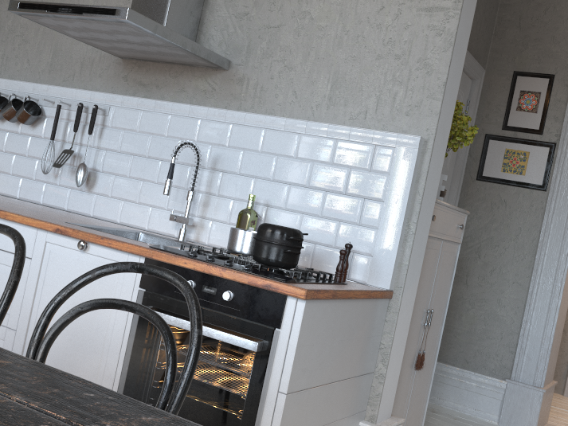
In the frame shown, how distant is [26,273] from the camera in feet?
9.83

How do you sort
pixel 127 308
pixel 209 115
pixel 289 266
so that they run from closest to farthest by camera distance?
pixel 127 308 → pixel 289 266 → pixel 209 115

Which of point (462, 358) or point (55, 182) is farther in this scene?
point (462, 358)

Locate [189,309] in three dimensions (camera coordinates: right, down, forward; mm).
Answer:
(-191, 197, 1461)

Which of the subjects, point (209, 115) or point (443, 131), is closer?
point (443, 131)

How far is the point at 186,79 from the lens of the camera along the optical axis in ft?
12.0

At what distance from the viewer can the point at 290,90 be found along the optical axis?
10.9 ft

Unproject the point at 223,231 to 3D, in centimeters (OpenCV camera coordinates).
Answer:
(-28, 9, 338)

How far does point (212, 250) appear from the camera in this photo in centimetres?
294

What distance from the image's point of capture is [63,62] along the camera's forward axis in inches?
162

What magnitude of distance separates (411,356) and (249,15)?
72.2 inches

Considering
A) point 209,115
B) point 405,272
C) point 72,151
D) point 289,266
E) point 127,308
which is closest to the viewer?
point 127,308

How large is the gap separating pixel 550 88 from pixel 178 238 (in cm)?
277

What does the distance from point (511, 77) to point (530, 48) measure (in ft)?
0.76

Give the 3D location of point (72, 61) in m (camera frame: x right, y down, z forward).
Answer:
(-1.18, -0.85, 4.08)

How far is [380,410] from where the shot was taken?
297 centimetres

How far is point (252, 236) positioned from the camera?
2.83 meters

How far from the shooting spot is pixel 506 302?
4630 mm

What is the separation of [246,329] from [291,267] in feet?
0.93

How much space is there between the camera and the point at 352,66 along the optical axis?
3.18m

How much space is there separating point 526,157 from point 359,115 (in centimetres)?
200

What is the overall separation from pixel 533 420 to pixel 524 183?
1.56 meters

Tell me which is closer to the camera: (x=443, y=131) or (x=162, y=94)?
(x=443, y=131)
